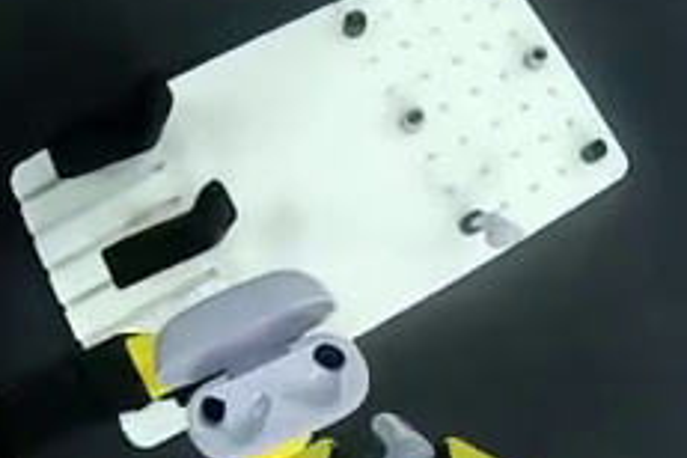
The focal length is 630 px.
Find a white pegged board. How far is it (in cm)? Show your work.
Position in the image: (397, 138)
Opposite edges: (239, 45), (391, 318)
Span in the image = √((391 − 239)² + (318 − 45)²) = 312 px
Actual span ≈ 15.9 cm
Depth = focal length × actual span / span in the image = 630 × 15.9 / 312 = 32.1 cm
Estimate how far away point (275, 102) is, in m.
0.31
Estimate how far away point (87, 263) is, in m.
0.28
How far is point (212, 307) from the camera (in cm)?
14.5
